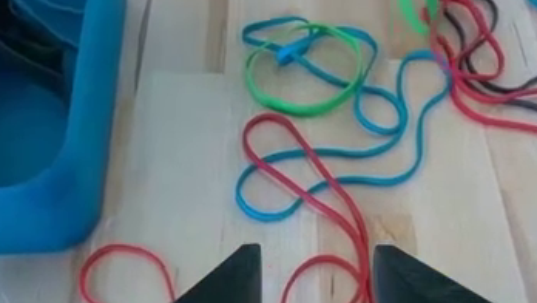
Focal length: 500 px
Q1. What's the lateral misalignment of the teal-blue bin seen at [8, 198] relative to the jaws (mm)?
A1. Left by 90 mm.

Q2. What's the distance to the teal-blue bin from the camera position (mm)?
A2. 149 mm.

